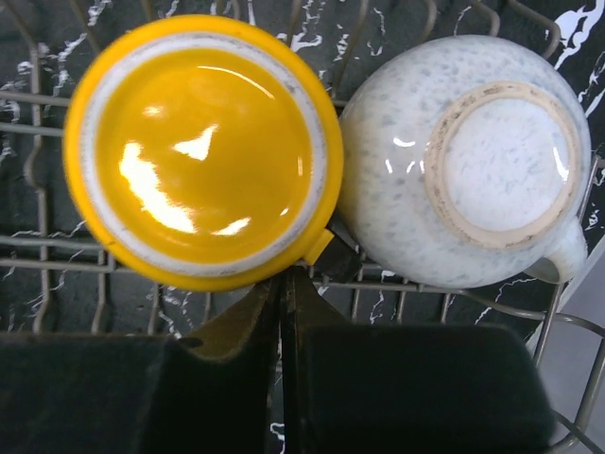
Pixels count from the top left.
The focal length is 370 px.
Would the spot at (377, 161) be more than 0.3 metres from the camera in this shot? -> No
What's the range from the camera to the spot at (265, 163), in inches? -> 4.4
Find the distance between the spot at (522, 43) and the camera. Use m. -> 0.201
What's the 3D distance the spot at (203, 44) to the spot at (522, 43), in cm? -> 18.4
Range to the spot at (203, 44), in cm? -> 10.2
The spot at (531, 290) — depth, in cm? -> 24.0
